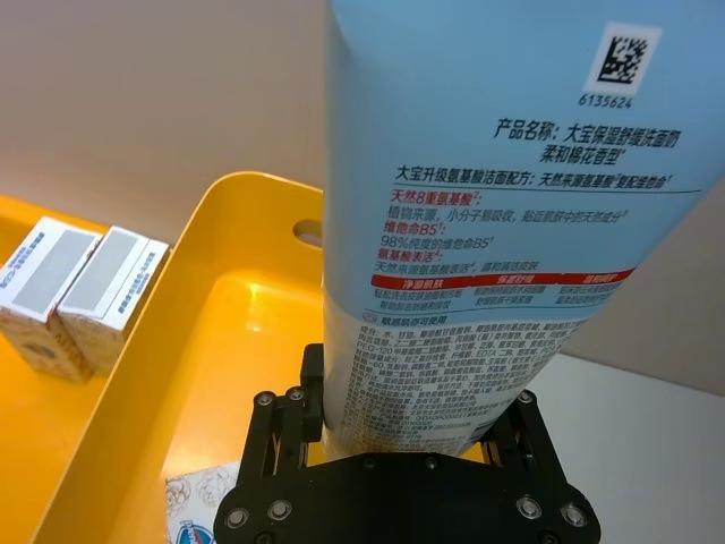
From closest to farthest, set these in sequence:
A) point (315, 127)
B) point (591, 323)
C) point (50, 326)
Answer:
point (50, 326) < point (315, 127) < point (591, 323)

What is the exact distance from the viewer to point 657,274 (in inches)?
13.57

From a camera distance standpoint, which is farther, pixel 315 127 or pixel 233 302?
pixel 233 302

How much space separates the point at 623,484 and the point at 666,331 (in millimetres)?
147

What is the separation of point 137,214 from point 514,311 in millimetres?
359

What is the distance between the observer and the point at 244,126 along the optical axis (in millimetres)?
281

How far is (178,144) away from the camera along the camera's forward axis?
0.30 metres

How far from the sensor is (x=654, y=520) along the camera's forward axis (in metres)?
0.40

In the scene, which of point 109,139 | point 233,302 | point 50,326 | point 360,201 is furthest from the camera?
point 233,302

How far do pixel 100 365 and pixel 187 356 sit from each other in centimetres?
6.0

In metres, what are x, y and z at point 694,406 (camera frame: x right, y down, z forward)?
(0.356, 0.145, 0.475)

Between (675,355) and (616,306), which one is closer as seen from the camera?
(616,306)

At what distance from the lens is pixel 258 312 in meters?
0.38

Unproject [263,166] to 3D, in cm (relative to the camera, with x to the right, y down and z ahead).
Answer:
(-7.0, -7.3, 30.7)

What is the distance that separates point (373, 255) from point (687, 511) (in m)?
0.51

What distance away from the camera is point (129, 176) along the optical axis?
329 mm

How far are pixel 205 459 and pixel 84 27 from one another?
0.28 meters

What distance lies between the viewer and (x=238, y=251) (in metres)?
0.37

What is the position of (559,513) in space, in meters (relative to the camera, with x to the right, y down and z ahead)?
(0.048, 0.060, 0.109)

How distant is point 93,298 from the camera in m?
0.24

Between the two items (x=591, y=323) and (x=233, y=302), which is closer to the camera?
(x=233, y=302)

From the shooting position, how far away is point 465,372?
0.314ft

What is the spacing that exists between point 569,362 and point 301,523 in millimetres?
419
